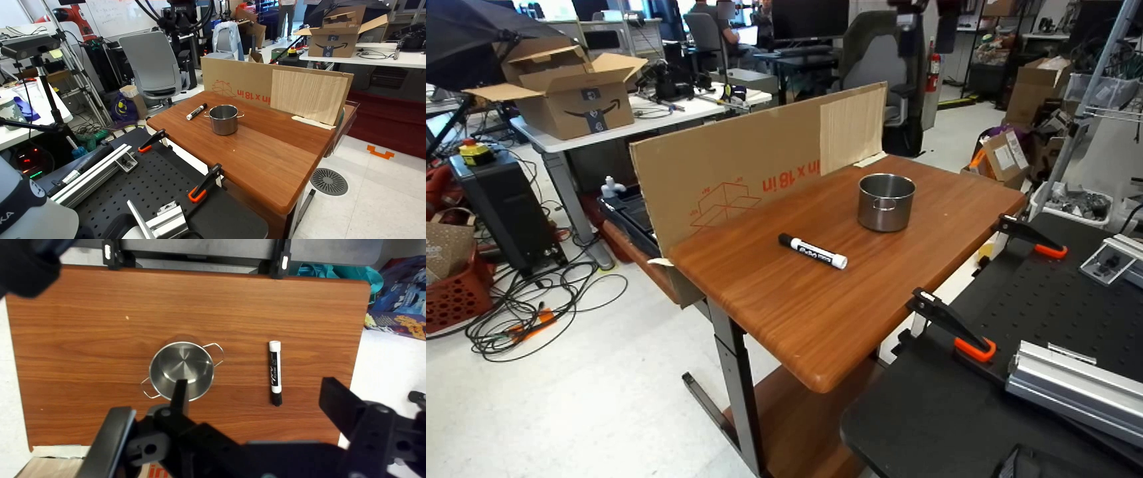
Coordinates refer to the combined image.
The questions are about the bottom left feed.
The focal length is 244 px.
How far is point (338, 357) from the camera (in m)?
0.446
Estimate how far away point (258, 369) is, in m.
0.442
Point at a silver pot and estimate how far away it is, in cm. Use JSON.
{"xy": [180, 364], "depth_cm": 43.2}
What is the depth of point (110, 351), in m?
0.417
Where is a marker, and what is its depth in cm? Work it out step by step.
Location: (275, 371)
Edge pixels: (274, 340), (276, 406)
Span in pixels = √((276 - 274)² + (406 - 340)²) = 66 px
Actual span ≈ 12.5 cm
Depth = focal length · actual span / span in pixels = 244 · 12.5 / 66 = 46.2 cm
